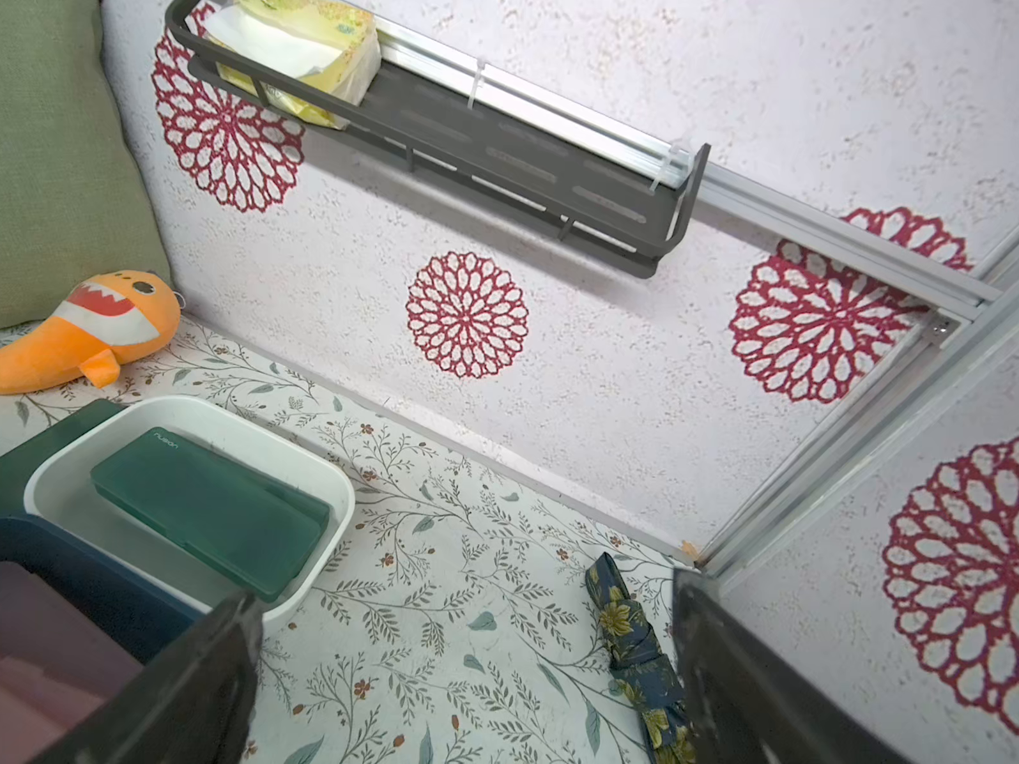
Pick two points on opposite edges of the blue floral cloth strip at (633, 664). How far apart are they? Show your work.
Real span ≈ 5.5 cm
Endpoints: (612, 675), (662, 651)
Span in pixels = √((662 - 612)² + (675 - 651)²) = 55 px
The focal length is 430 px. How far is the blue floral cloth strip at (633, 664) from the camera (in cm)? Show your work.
Depth = focal length × real span / span in pixels = 430 × 5.5 / 55 = 43.0 cm
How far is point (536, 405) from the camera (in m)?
0.610
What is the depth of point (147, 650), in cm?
33.6
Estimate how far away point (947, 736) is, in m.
0.329
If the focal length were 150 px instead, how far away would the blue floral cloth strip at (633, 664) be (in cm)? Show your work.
Depth = focal length × real span / span in pixels = 150 × 5.5 / 55 = 15.0 cm
